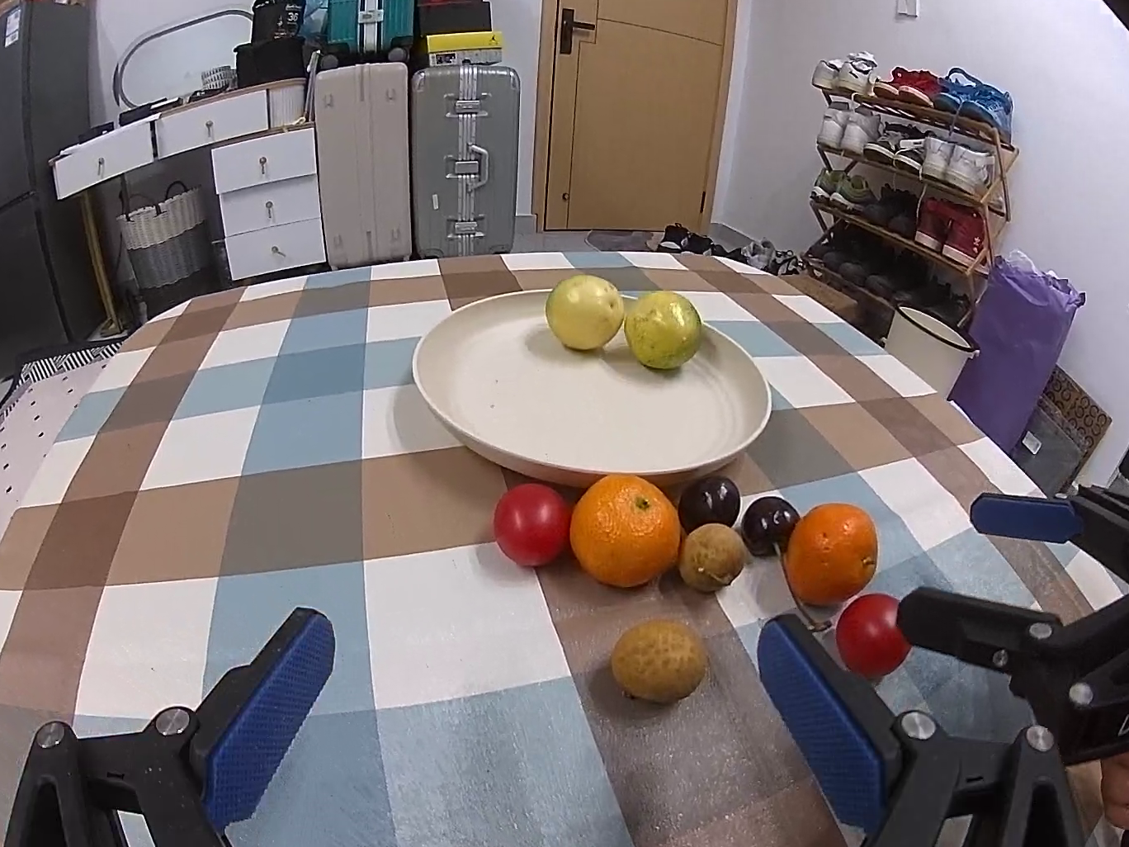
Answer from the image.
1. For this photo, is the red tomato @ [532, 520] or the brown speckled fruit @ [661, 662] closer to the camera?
the brown speckled fruit
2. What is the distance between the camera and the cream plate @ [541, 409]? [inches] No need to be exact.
13 in
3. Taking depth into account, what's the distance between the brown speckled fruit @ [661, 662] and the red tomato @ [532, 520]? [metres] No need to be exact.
0.08 m
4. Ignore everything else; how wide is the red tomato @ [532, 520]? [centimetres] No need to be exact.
3 cm
